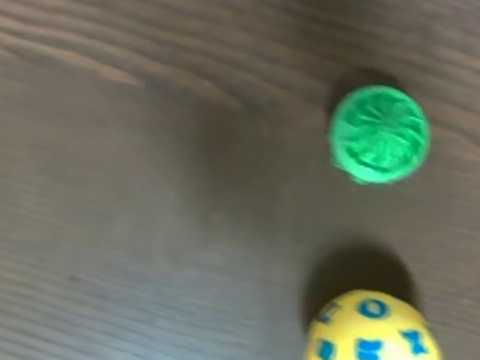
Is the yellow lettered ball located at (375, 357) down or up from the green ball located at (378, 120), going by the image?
Down
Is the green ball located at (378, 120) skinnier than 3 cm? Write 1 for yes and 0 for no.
0
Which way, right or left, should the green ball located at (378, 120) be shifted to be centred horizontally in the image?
Left
